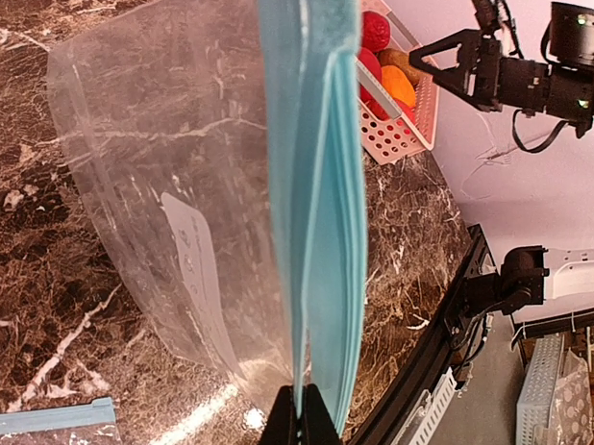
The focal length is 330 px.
What's the camera's distance to point (468, 293)? Roughly is fine.
About 470 millimetres.
Let me know how far beyond point (61, 206) point (220, 295) sits along the viewing direction. Roughly is fine.
About 57 millimetres.
Point (241, 195) — depth? Roughly is fine.
About 285 millimetres.
Give me the range from the camera to point (59, 86). Roughly is fine.
About 201 millimetres.
More than 400 millimetres between the camera and point (50, 174)? (Y/N)
N.
What distance is point (377, 146) from the camera at? Roughly is fine.
About 417 millimetres.
Point (241, 195) to point (59, 86), how far? Roughly is fine.
About 186 millimetres.
Estimate the true distance between point (61, 206) and point (220, 295). Roughly is fine.
About 136 millimetres.
